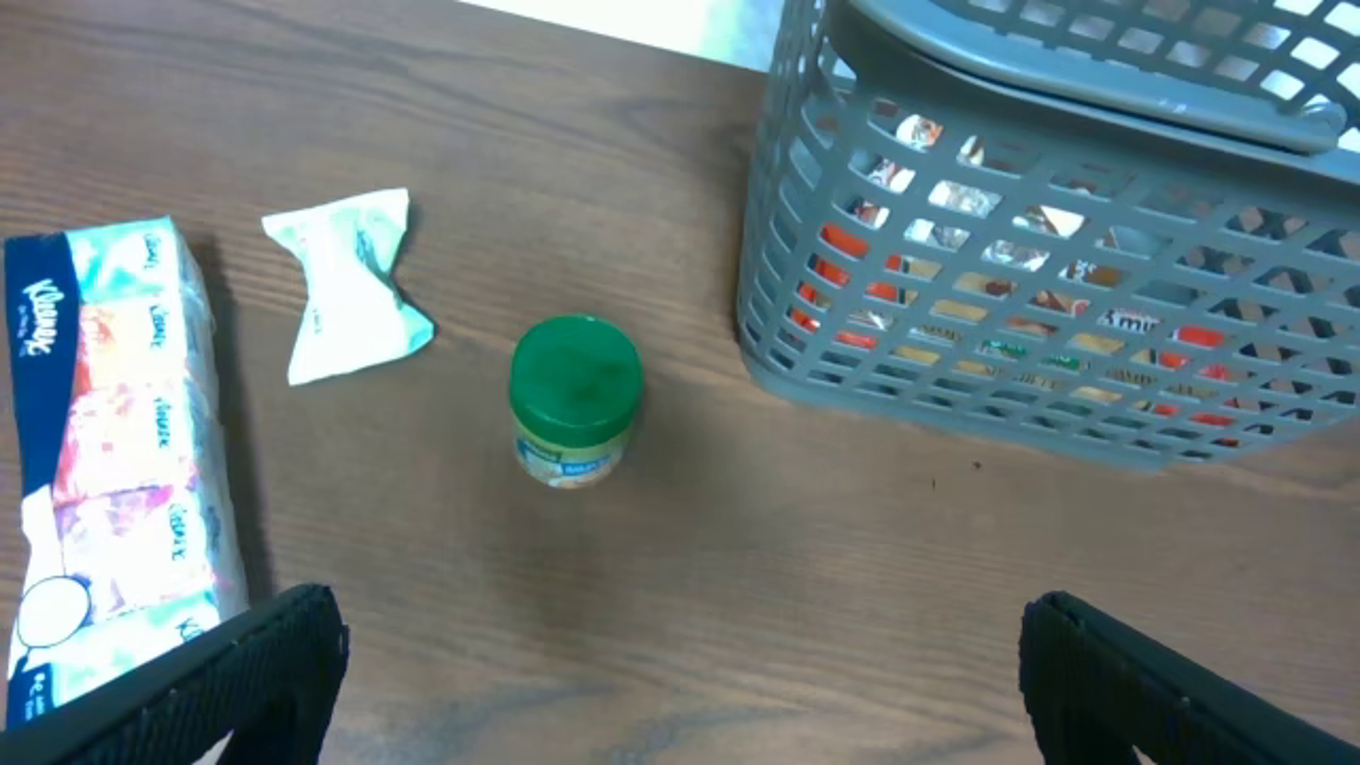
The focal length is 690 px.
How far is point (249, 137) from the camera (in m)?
0.481
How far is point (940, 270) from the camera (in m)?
0.307
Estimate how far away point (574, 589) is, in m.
0.370
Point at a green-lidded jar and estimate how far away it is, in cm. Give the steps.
Location: (579, 364)
Opposite edges: (576, 315), (576, 485)
Span in the image = 485 - 315 = 170 px
Actual span ≈ 9.3 cm
Distance = focal length × actual span / span in the image = 690 × 9.3 / 170 = 37.7 cm
